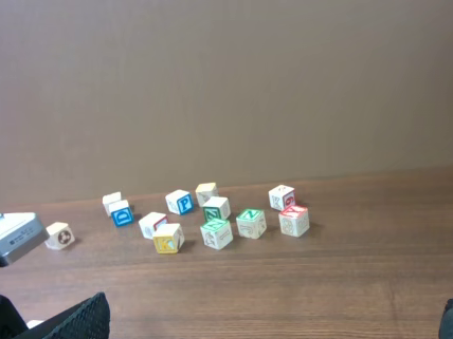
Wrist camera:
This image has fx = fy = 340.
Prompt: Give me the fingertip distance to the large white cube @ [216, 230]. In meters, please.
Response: From the fingertips, the distance to the large white cube @ [216, 230] comes to 0.37 m.

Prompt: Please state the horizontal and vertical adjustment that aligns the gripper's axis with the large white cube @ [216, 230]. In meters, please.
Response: In the gripper's frame, pointing the fingers straight at the large white cube @ [216, 230] calls for a shift of 0.08 m to the left and 0.17 m down.

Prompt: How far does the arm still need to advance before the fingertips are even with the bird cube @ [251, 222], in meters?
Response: The along-axis distance from the fingertips to the bird cube @ [251, 222] works out to 0.33 m.

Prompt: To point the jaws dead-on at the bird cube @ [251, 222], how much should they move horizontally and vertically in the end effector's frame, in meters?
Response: The alignment correction needed for the bird cube @ [251, 222] in the end effector's frame is 0.03 m to the left and 0.16 m down.

